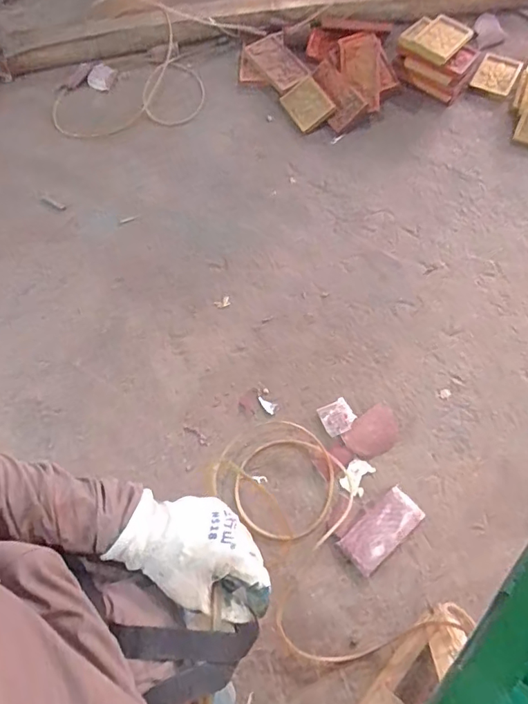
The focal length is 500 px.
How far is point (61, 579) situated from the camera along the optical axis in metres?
0.357

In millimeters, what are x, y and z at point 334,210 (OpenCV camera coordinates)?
(227, -453, 1600)

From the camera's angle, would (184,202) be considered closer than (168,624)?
No

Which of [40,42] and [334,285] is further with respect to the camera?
[40,42]

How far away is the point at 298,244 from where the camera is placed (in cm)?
155.2

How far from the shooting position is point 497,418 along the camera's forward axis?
1353 millimetres

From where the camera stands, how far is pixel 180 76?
178.8 centimetres

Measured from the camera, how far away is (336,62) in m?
1.721

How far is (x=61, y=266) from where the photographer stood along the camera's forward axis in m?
1.549

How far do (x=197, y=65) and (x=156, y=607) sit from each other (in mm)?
1871

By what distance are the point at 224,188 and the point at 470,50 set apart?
3.093 ft

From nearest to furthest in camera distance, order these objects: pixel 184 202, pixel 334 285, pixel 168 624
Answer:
pixel 168 624 → pixel 334 285 → pixel 184 202

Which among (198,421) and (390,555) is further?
(198,421)

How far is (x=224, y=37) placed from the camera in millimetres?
1789

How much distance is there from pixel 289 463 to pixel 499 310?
2.447 ft

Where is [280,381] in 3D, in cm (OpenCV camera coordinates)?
(4.7, 8.1, 139.6)

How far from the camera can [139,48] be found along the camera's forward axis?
5.874 ft

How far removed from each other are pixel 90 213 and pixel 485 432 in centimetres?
135.9

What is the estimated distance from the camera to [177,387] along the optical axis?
141.2 centimetres

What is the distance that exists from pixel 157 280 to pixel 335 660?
1124mm

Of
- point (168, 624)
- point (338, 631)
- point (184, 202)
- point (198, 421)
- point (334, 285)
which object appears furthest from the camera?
point (184, 202)

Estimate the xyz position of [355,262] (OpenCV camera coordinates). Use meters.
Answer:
(0.280, -0.275, 1.528)

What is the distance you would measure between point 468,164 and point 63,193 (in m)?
1.324
